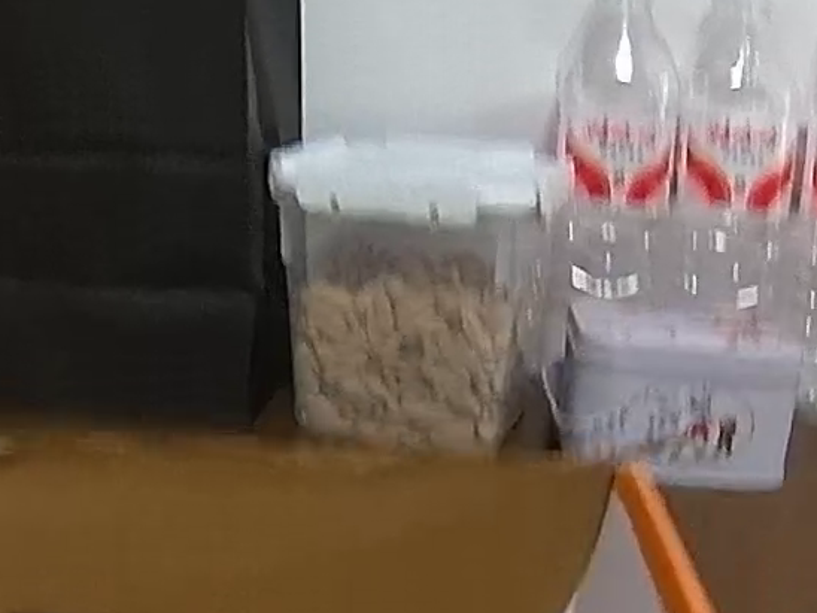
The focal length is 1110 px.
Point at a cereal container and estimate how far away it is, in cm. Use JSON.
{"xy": [410, 240], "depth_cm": 45.3}
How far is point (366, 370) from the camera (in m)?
0.48
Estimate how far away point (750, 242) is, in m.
0.50
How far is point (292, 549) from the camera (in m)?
0.33
